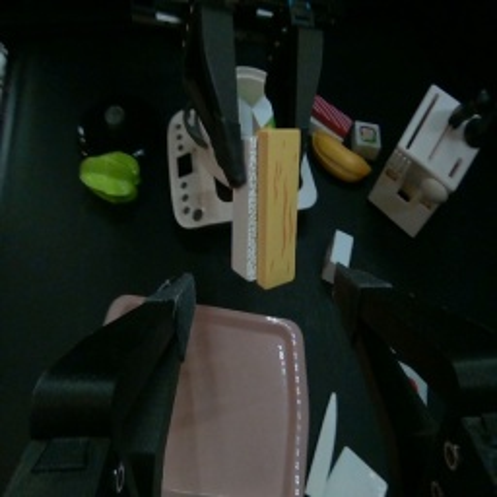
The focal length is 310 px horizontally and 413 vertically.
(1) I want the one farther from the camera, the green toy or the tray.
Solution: the green toy
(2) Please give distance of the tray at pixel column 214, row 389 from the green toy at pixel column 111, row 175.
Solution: 0.239 m
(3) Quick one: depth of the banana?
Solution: 0.445 m
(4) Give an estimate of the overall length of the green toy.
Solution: 0.074 m
